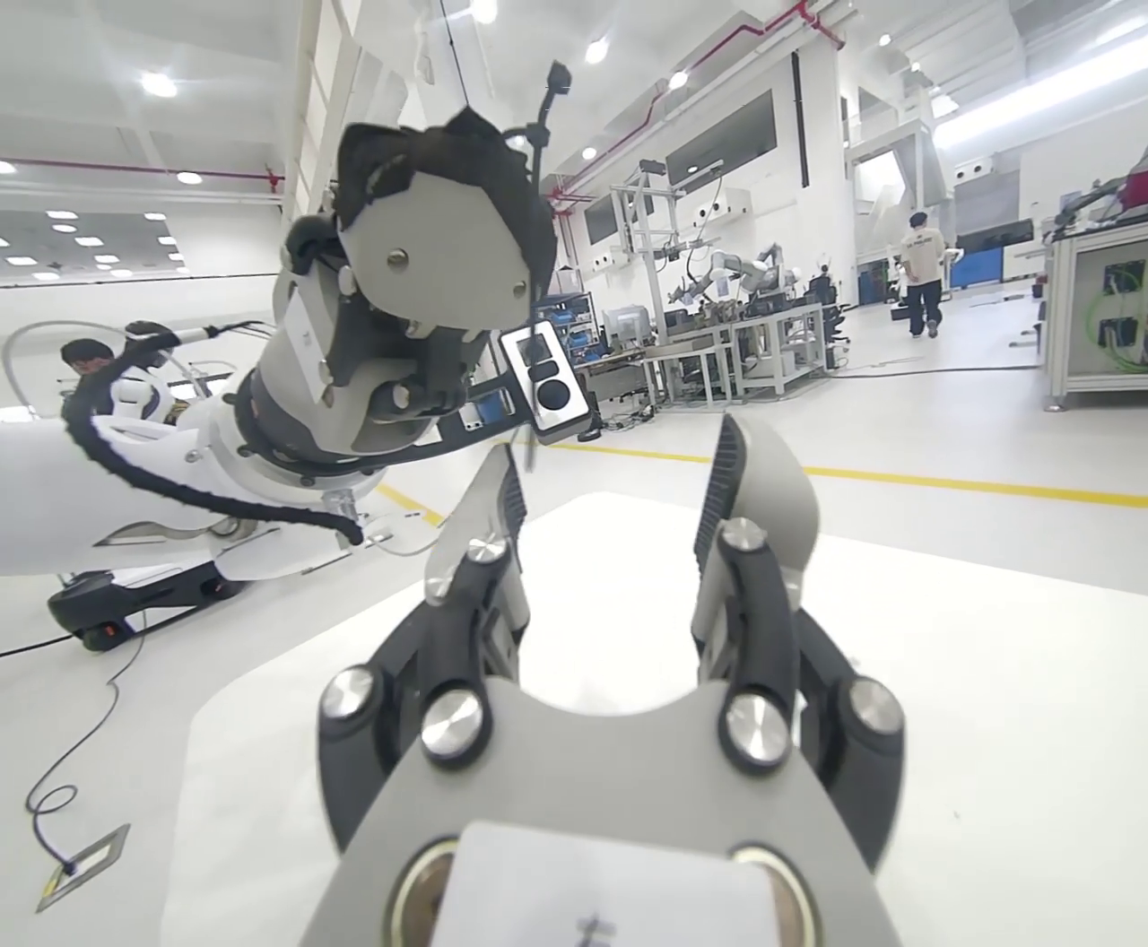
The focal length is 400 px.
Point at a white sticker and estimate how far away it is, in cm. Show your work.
Position in the image: (520, 886)
Edges: (448, 884), (769, 884)
Size in the image = 769 - 448 = 321 px
True size: about 3.3 cm
Distance from the camera = focal length * true size / size in the image = 400 * 3.3 / 321 = 4.1 cm
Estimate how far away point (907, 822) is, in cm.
22.0
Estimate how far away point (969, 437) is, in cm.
215.6
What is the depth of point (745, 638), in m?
0.067
